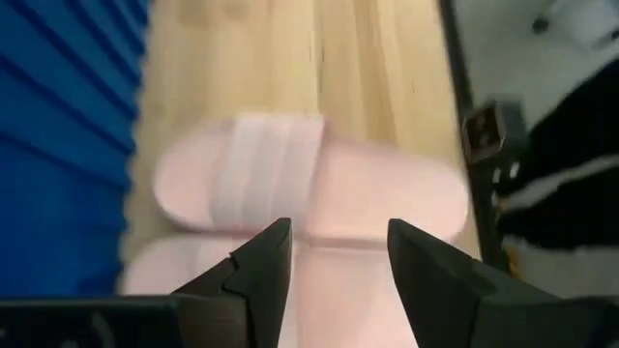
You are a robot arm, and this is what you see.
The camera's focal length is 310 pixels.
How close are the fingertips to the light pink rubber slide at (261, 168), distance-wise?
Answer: 130 millimeters
